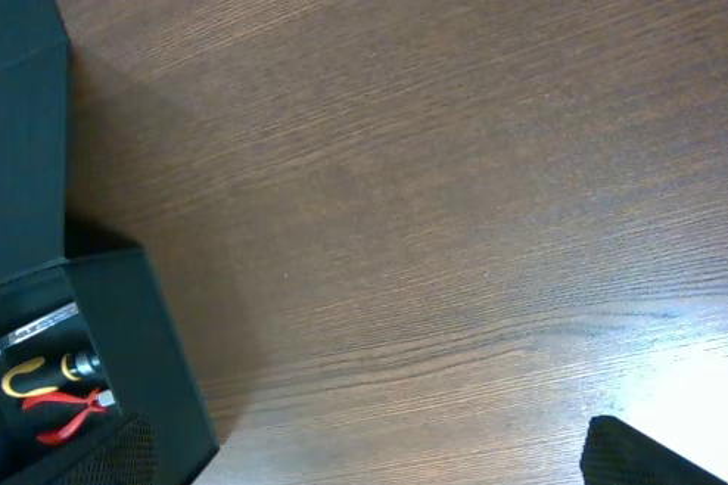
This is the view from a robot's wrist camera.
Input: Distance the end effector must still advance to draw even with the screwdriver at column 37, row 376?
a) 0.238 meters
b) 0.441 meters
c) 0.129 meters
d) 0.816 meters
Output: a
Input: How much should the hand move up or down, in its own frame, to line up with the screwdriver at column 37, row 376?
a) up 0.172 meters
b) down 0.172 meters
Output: b
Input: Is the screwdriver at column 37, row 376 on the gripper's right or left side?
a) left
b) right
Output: a
